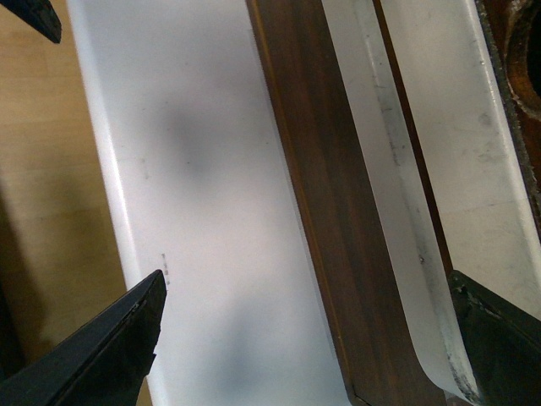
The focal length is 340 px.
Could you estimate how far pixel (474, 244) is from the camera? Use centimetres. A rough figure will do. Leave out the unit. 11
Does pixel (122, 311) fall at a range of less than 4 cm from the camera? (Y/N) N.
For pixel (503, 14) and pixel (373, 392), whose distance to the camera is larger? pixel (373, 392)
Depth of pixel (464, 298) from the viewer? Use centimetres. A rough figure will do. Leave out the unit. 9
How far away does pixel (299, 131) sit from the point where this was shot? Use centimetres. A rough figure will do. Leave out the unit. 23
